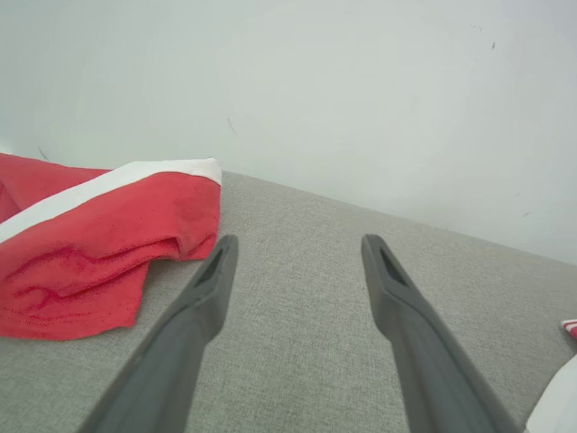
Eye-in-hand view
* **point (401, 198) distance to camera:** 0.559 metres
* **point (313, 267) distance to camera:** 0.274 metres
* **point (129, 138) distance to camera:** 0.622 metres
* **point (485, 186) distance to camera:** 0.519 metres
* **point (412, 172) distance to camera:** 0.535 metres
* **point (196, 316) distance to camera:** 0.078 metres
